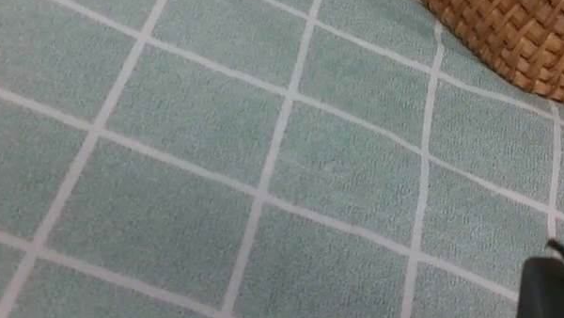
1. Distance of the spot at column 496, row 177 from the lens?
278 millimetres.
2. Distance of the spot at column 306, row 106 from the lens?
267 millimetres.
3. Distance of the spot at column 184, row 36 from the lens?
267 millimetres.
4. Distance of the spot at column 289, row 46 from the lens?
281 millimetres.
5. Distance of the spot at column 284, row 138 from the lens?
256 millimetres.
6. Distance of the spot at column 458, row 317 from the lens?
239 millimetres.
